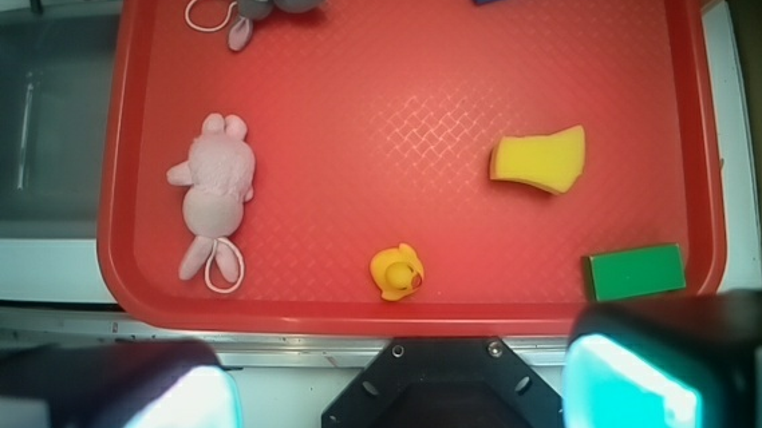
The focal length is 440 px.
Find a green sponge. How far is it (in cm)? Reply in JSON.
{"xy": [635, 272], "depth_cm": 27.9}
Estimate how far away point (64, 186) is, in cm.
28.8
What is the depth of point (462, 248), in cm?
29.0
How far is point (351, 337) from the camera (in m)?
0.28
